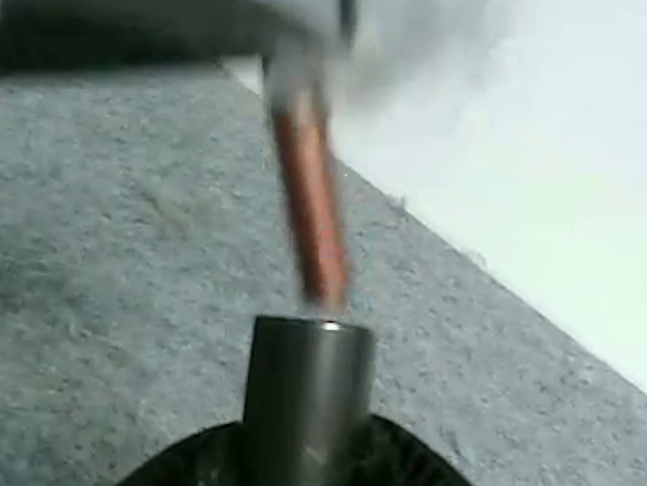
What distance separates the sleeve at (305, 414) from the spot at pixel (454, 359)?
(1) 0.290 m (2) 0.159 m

1

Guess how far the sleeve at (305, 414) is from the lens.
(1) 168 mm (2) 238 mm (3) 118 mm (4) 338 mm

3

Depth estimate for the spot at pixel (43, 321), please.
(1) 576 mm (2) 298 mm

2

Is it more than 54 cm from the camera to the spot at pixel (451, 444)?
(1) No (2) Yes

1

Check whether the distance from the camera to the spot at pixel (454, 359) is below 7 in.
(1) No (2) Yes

1

